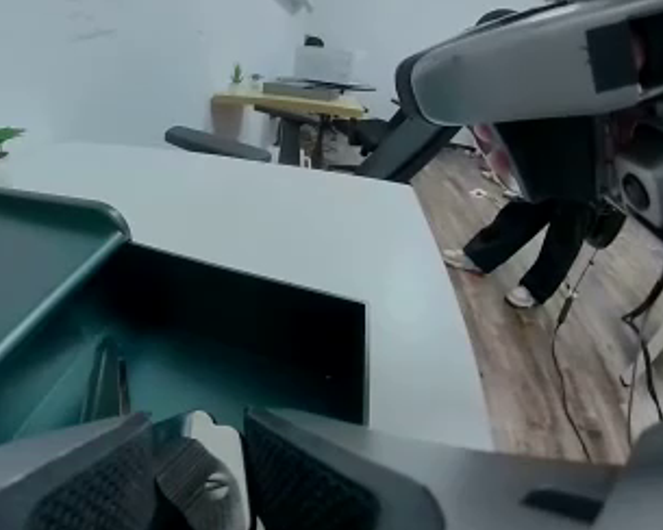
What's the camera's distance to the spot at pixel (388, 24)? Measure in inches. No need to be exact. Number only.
123
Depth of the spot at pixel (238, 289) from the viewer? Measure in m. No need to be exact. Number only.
0.15
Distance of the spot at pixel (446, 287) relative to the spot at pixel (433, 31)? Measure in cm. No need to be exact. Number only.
390
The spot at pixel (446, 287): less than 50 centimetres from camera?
Yep
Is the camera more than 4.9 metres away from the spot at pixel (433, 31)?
Nope
